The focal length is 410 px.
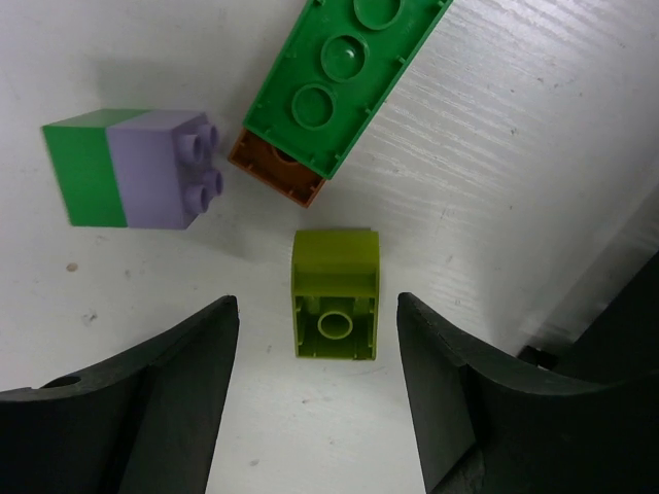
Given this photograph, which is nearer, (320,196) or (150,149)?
(150,149)

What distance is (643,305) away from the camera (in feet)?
0.438

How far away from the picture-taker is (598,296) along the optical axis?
0.167m

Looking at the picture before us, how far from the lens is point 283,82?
116 millimetres

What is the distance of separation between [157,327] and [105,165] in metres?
0.093

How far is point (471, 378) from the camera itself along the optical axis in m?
0.073

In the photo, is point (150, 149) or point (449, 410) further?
point (150, 149)

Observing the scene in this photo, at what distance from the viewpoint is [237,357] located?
7.61 inches

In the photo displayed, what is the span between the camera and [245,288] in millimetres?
174

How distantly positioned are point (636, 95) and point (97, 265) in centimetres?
21.1

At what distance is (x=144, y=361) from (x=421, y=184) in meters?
0.107

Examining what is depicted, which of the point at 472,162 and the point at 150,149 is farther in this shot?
the point at 472,162

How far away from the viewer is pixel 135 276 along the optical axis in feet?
0.571

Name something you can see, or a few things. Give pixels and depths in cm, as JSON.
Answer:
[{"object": "green-and-lavender brick", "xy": [134, 167], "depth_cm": 11.8}, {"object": "long green brick", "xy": [340, 78], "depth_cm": 11.4}, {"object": "orange brick", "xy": [278, 170], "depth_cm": 14.1}]

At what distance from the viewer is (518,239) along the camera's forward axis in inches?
6.18

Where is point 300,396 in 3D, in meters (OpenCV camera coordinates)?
(-0.016, 0.073, 0.203)

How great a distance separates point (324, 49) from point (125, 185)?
7.0cm

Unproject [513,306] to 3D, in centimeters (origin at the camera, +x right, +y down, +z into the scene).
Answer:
(7.7, 2.4, 17.2)
